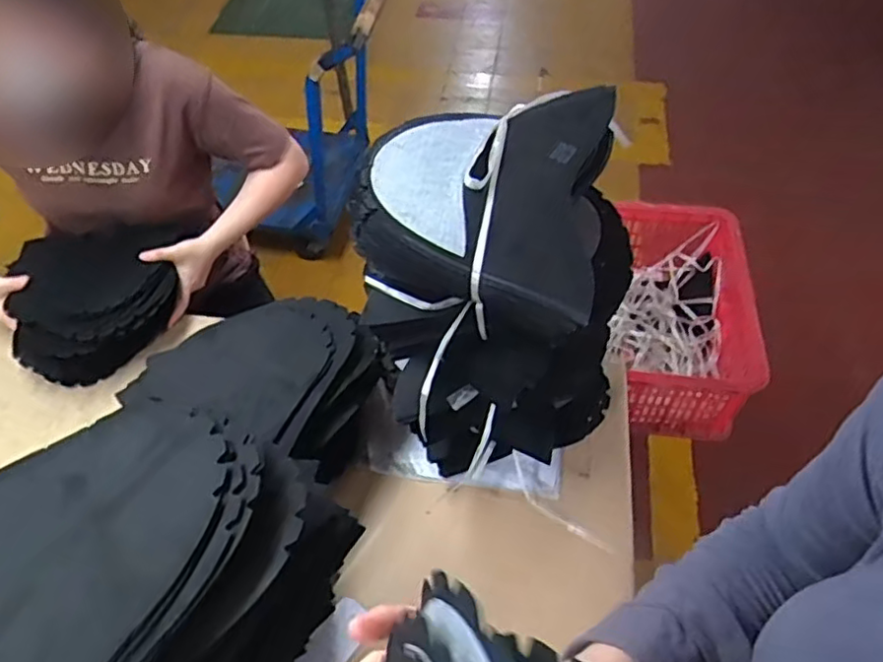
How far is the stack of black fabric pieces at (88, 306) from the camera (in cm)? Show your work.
Edge pixels: (5, 302), (176, 302)
True span ≈ 27.0 cm
Apparent span = 176 - 5 = 171 px
Focal length ≈ 640 px
Depth = focal length × true span / apparent span = 640 × 27.0 / 171 = 101.1 cm
